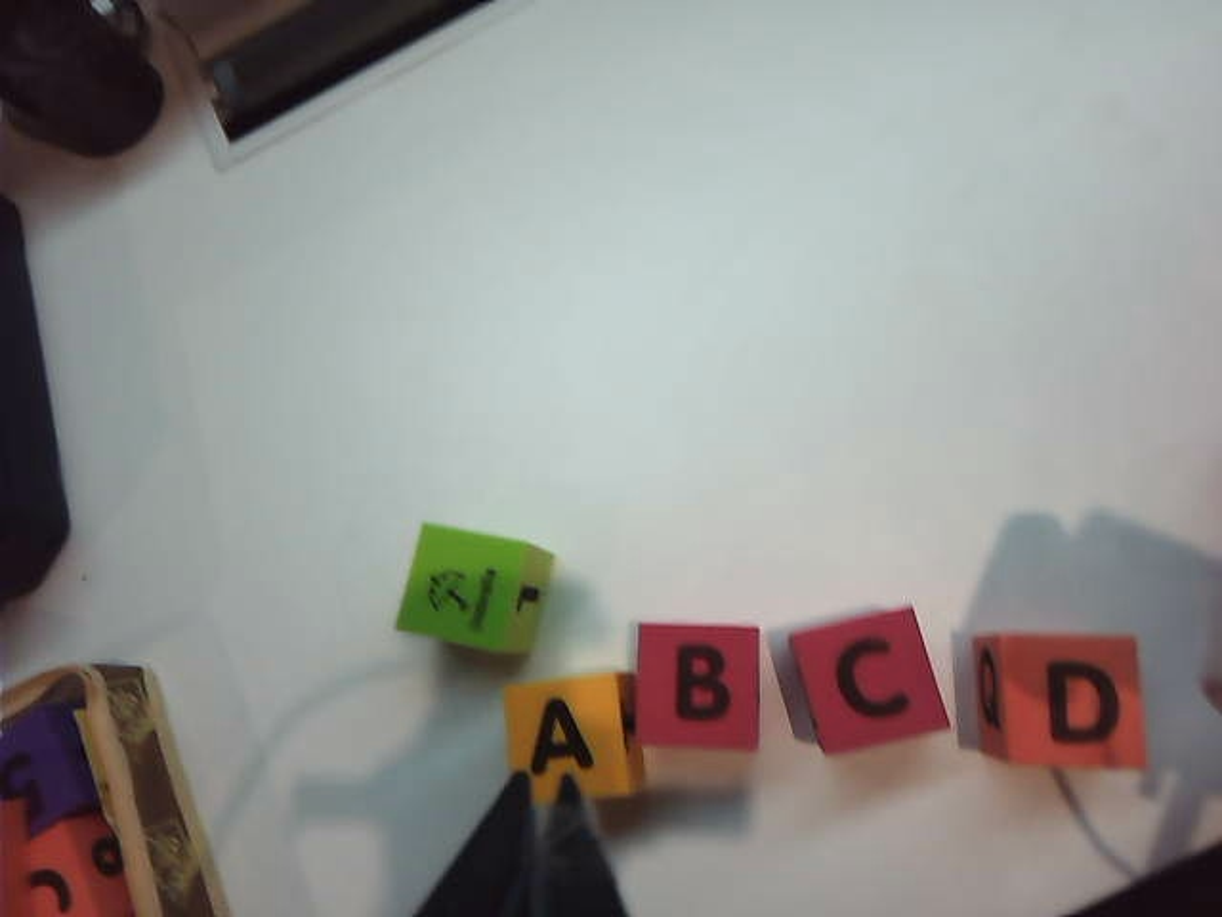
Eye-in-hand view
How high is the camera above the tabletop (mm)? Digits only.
423

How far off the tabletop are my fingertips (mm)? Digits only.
325

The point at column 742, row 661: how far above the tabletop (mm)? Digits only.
54

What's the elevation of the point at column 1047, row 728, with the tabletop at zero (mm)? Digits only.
51

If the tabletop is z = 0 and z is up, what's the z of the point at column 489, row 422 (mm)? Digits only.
0

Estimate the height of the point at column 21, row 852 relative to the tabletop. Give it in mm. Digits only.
59

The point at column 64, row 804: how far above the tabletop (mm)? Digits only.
54

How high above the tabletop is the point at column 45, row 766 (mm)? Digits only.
54

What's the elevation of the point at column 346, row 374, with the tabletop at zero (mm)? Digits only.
0

